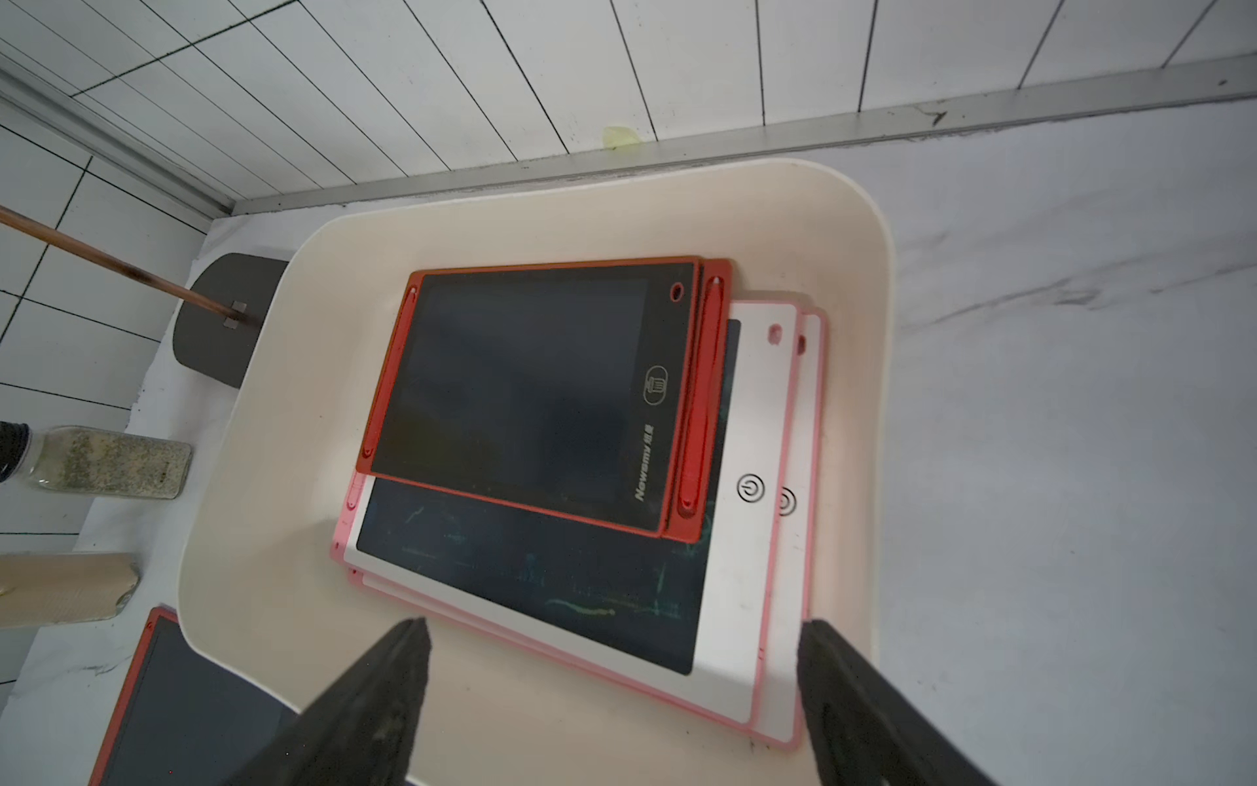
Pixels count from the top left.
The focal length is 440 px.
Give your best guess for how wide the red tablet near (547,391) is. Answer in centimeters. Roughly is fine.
14

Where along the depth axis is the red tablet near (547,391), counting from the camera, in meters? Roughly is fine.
0.27

